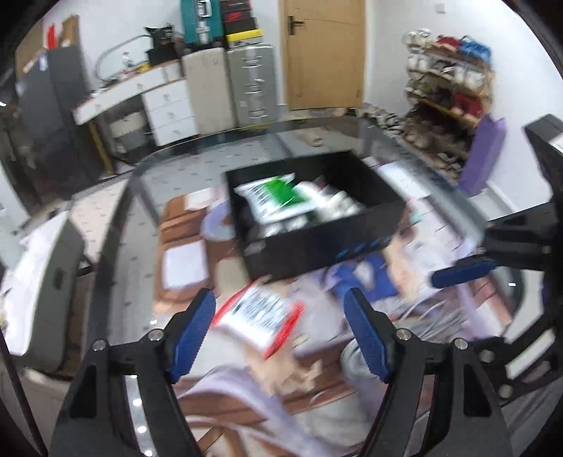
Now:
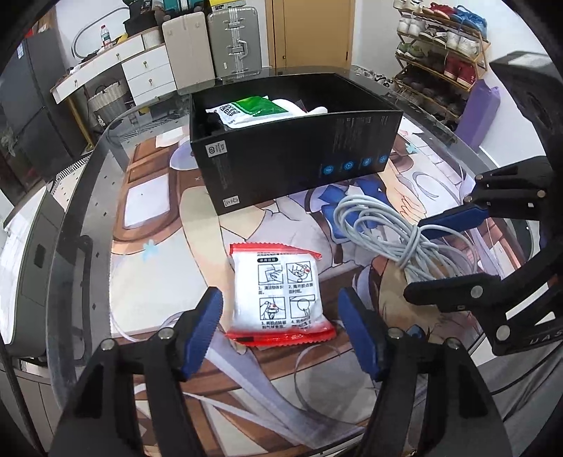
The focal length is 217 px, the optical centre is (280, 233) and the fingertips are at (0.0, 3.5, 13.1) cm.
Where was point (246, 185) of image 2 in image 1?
[278, 267]
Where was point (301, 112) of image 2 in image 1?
[321, 201]
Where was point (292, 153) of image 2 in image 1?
[314, 246]
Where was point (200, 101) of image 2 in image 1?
[232, 178]
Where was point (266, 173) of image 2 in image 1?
[293, 260]
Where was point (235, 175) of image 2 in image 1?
[269, 262]
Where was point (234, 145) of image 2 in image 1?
[270, 243]
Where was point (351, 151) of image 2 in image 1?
[362, 238]
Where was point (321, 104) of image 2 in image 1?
[338, 189]
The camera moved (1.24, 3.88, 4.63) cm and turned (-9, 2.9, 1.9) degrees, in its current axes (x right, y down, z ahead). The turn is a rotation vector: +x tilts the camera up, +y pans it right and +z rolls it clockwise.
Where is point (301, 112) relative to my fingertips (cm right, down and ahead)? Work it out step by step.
In image 1: (321, 201)
Lens distortion: too large to triangulate
Estimated depth: about 18.3 cm
Right of the camera: about 2.0 cm
Down from the camera: about -11.6 cm
Offset = (right, down, depth) - fingertips = (2.0, -11.6, 18.3) - (0.0, 3.5, 13.1) = (2.0, -15.1, 5.2) cm
Between the fingers? no
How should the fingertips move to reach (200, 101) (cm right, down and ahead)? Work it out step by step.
In image 1: (232, 178)
Lens distortion: too large to triangulate
Estimated depth: about 18.5 cm
Right of the camera: about -8.3 cm
Down from the camera: about -13.9 cm
Offset = (right, down, depth) - fingertips = (-8.3, -13.9, 18.5) - (0.0, 3.5, 13.1) = (-8.3, -17.4, 5.4) cm
Between the fingers? no
